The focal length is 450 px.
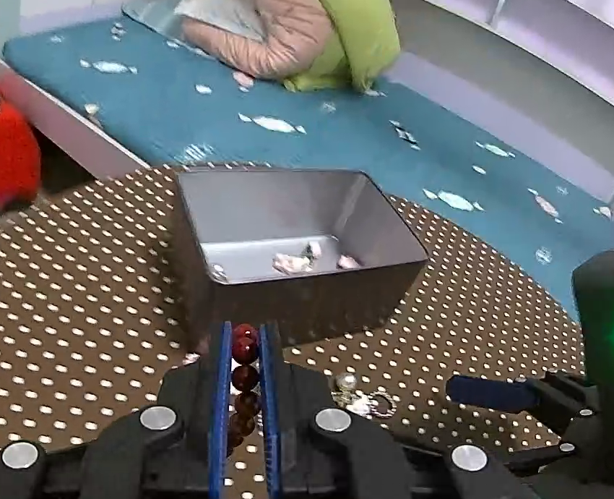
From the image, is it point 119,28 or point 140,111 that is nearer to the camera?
point 140,111

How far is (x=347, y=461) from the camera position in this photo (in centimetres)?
7.0

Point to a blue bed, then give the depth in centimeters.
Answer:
[280, 132], 108.0 centimeters

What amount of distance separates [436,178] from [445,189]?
55mm

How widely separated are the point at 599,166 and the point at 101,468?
182.7 cm

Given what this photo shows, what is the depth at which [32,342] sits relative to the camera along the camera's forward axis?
0.698 feet

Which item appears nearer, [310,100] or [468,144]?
[310,100]

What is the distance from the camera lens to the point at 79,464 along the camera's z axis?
68 mm

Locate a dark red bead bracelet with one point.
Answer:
[244, 380]

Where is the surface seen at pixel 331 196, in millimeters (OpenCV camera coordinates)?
(19, -39, 326)

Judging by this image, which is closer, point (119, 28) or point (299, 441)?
point (299, 441)

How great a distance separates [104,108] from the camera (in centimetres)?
93.4

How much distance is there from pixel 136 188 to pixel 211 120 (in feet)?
2.455

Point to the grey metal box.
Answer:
(296,262)

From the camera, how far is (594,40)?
47.00 inches

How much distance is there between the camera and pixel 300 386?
0.094 meters

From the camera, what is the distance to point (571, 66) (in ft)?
4.213

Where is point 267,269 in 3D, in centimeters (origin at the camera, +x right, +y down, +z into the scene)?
(-2.8, 1.4, 31.2)

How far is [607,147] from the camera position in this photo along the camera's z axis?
1.370 m

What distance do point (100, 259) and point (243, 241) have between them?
104 millimetres
